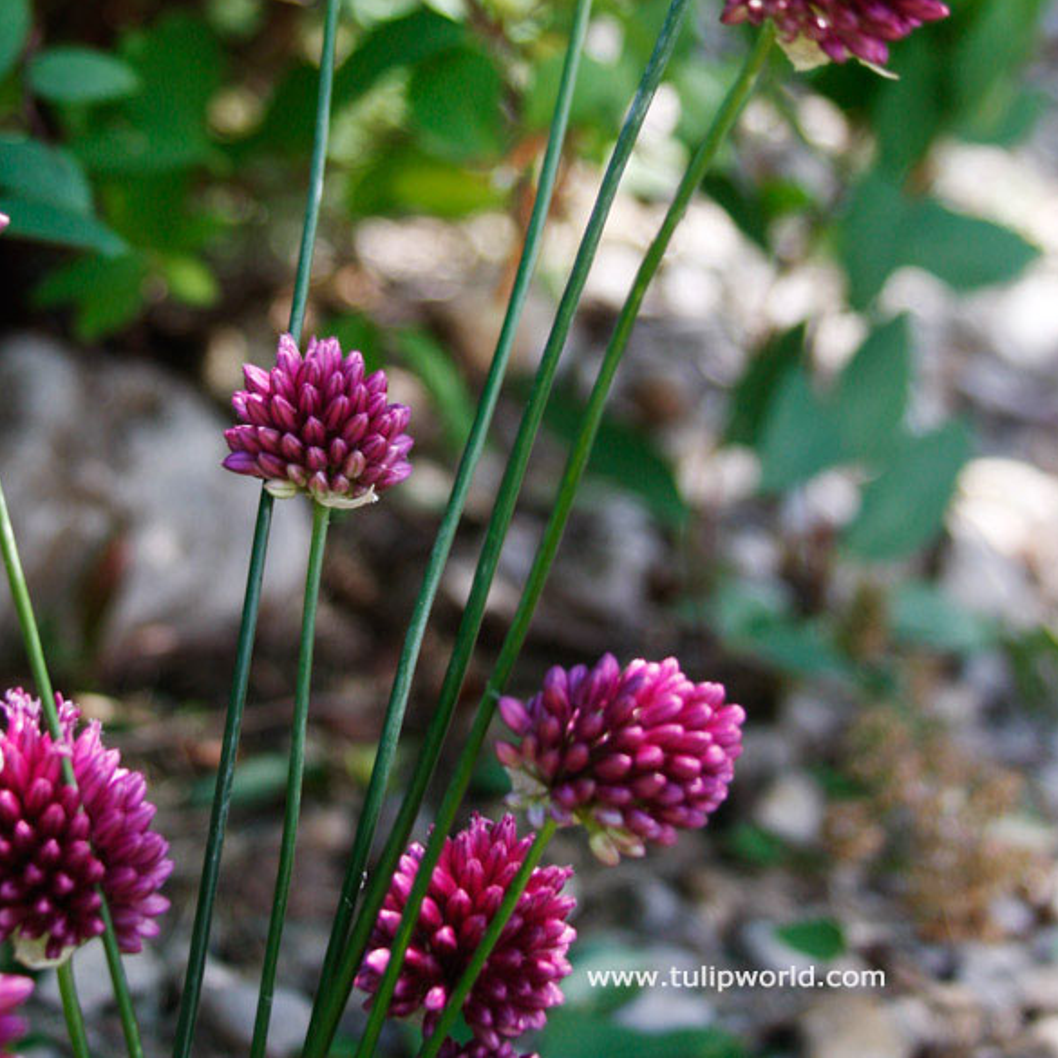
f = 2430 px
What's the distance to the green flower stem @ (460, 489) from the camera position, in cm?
Around 33 centimetres.
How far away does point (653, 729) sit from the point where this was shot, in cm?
Around 31 centimetres.
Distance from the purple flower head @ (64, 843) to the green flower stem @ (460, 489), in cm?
Around 7 centimetres.
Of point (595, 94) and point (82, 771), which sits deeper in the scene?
Point (595, 94).
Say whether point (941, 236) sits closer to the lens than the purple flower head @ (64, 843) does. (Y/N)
N.
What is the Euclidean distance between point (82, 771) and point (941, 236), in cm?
Around 30 centimetres.
